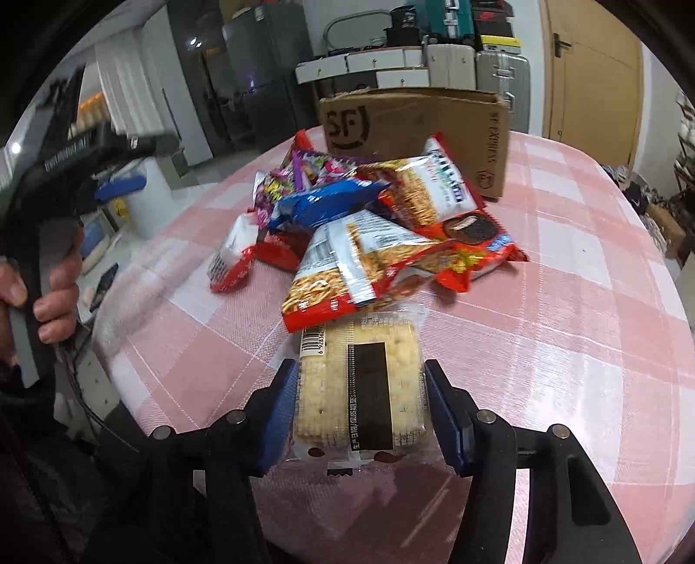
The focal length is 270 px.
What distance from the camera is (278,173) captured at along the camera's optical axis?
0.851ft

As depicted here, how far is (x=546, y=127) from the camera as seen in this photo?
1614 millimetres

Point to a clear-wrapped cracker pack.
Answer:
(361, 391)

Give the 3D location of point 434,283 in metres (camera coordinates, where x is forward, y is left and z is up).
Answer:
(0.199, -0.058, 0.011)

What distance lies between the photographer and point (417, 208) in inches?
8.40

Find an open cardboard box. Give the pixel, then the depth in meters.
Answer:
[417, 126], 0.240 meters

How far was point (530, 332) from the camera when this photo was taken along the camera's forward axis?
15.8 cm

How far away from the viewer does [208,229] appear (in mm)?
339

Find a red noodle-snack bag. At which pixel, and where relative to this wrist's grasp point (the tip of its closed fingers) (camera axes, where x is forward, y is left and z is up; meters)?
(348, 278), offset (-0.006, 0.006, 0.045)

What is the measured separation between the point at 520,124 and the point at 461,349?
6.864ft

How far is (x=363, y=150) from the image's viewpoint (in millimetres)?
291

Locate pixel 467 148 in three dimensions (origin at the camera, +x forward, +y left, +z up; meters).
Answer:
(0.234, -0.115, 0.159)

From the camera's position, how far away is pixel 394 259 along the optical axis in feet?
0.402

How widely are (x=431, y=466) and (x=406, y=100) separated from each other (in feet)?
1.035

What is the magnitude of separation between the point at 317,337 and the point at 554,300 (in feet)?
0.593

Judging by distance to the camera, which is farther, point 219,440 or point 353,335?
point 353,335

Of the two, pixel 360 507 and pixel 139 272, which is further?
pixel 139 272

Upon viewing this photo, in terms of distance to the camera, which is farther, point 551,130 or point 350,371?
point 551,130

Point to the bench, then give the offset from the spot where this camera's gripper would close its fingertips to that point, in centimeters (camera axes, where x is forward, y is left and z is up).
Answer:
(565, 330), offset (2.2, -15.0, 1.3)

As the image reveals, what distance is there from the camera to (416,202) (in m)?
0.213

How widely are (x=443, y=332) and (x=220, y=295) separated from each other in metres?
0.203
